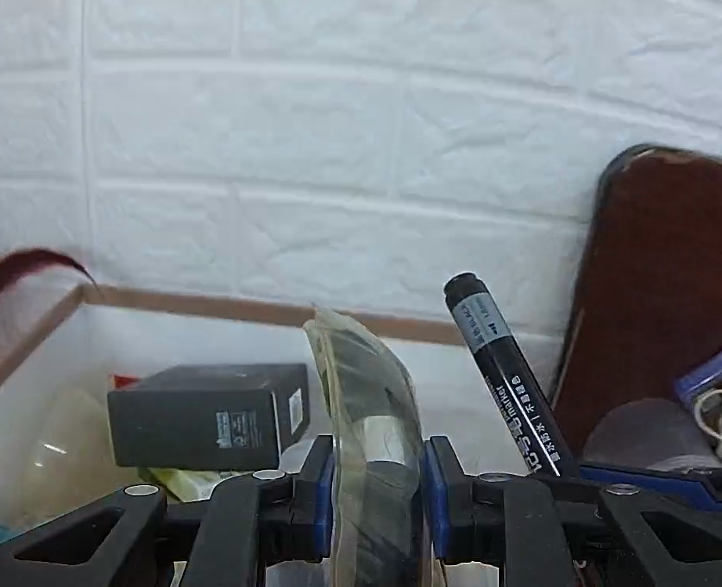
Input: What's the distance from my viewpoint to the white brick-pattern wall at (355, 55), in cm? Answer in JSON.
Output: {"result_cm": 30.3}
Input: Need to know if the spot at pixel (119, 302) is further from the camera than the spot at pixel (413, 157). Answer in JSON.
Output: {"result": true}
Input: Estimate the camera's range to the spot at pixel (644, 225). (in cm) Answer in JSON.
Output: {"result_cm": 31.2}
